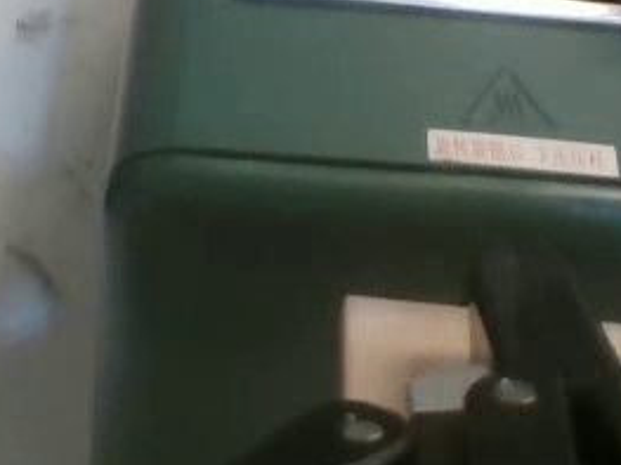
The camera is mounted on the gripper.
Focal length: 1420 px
What is the distance between the camera and the spot at pixel <225, 404>? Answer in inches. 10.5
Guess how far the spot at pixel <386, 364> is from the lens. Answer in inches. 8.5
Give the depth of the spot at pixel <560, 71> relative to the camera. Answer in inches. 9.4
I want to know how far the spot at pixel <239, 31> is from the camera. Answer in inches. 9.3
The spot at pixel <407, 5> closer than the spot at pixel <515, 293>? (yes/no) no
